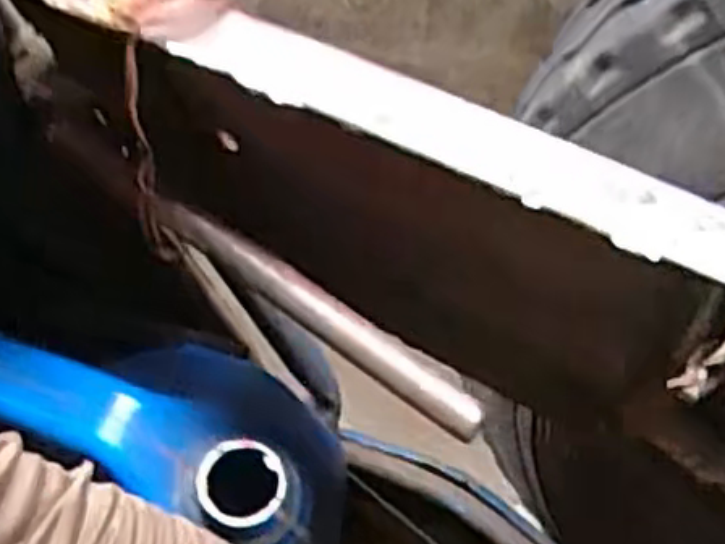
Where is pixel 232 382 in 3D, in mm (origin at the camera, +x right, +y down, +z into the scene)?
(-68, 58, 541)

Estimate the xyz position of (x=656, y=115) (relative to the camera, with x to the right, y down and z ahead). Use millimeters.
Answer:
(95, -51, 345)

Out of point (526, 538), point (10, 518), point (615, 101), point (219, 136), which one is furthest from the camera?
point (526, 538)

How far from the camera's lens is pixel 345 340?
36.3cm

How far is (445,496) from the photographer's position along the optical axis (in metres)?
0.613

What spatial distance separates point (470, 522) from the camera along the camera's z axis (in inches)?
23.96

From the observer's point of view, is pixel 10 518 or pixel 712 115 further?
pixel 712 115

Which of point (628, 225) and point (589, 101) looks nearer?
point (628, 225)

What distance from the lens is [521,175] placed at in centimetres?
31.2

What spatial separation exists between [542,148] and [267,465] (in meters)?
0.197

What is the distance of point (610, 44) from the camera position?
36.3cm

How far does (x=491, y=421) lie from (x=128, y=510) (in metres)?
0.334

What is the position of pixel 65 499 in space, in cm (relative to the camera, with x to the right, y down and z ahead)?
(-8.2, 6.3, 28.2)

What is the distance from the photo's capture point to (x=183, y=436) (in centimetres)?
45.6

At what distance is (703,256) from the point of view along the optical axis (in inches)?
11.91

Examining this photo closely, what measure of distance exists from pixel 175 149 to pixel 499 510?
31.0 centimetres

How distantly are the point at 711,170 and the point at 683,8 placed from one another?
5.0cm

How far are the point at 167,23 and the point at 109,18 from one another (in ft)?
0.070

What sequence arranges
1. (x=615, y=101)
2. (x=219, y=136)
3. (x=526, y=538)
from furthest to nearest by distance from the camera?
(x=526, y=538), (x=219, y=136), (x=615, y=101)

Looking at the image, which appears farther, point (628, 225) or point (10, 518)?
point (628, 225)

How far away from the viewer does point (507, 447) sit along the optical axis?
584mm

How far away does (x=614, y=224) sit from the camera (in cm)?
30.6

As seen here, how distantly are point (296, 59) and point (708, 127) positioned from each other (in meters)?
0.130
